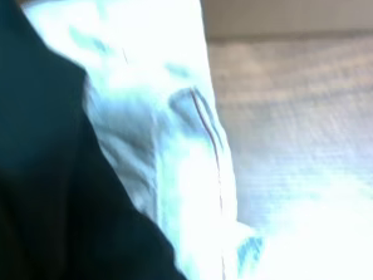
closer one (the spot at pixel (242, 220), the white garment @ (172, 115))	The white garment @ (172, 115)
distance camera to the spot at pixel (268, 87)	29.4 centimetres
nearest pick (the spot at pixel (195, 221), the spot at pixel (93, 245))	The spot at pixel (93, 245)
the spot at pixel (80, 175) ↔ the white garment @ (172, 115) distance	5.2 centimetres
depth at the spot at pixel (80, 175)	16.6 centimetres
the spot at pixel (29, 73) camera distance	16.5 centimetres
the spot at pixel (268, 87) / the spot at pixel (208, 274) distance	15.2 centimetres
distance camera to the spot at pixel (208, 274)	18.4 centimetres
